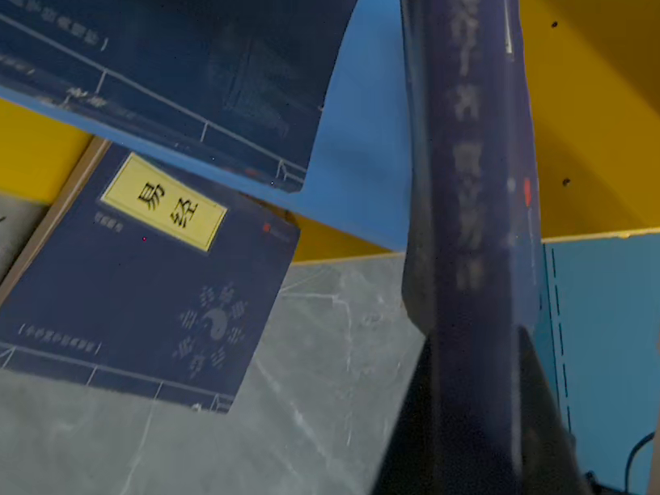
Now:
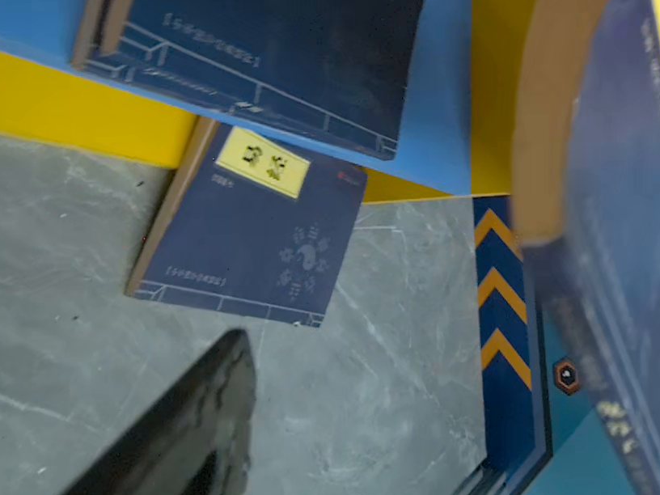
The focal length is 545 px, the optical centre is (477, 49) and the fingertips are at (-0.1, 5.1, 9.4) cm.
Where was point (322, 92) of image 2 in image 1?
[201, 97]
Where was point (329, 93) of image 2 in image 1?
[212, 100]
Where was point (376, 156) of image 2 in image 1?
[277, 186]
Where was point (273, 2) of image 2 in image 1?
out of view
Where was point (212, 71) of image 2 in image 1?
[31, 44]
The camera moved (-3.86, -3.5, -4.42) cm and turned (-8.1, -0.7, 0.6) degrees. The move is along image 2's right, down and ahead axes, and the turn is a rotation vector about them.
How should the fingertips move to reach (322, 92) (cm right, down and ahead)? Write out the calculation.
Same point in image 1: (201, 97)
Lens distortion: small
Corrected for the turn = (201, 97) rotated by (8.1, 0.7, -0.6) degrees = (210, 23)
Disparity in x = 210 - 322 = -112 px
Pixels from centre = 210 - 477 = -267 px
Depth = (focal length * move right - pixels from centre * move ahead) / disparity = (545 * (-3.86) - (-267) * (-4.42)) / (-112) = (-2103.7 - 1180.14) / (-112) = -3283.84 / (-112) = 29.3 cm
Right of the camera = (x - centre x) * depth / focal length = (322 - 477) * 29.3 / 545 = -8.3 cm
Down from the camera = (y - centre y) * depth / focal length = (92 - 49) * 29.3 / 545 = 2.3 cm
Offset = (right, down, depth) - fingertips = (-8.3, 2.3, 29.3) - (-0.1, 5.1, 9.4) = (-8.2, -2.8, 19.9) cm
Between the fingers? no
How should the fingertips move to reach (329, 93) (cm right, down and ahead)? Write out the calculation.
Same point in image 1: (212, 100)
Lens distortion: small
Corrected for the turn = (212, 100) rotated by (8.1, 0.7, -0.6) degrees = (221, 25)
Disparity in x = 221 - 329 = -108 px
Pixels from centre = 221 - 477 = -256 px
Depth = (focal length * move right - pixels from centre * move ahead) / disparity = (545 * (-3.86) - (-256) * (-4.42)) / (-108) = (-2103.7 - 1131.52) / (-108) = -3235.22 / (-108) = 30.0 cm
Right of the camera = (x - centre x) * depth / focal length = (329 - 477) * 30.0 / 545 = -8.1 cm
Down from the camera = (y - centre y) * depth / focal length = (93 - 49) * 30.0 / 545 = 2.4 cm
Offset = (right, down, depth) - fingertips = (-8.1, 2.4, 30.0) - (-0.1, 5.1, 9.4) = (-8.0, -2.7, 20.6) cm
Between the fingers? no
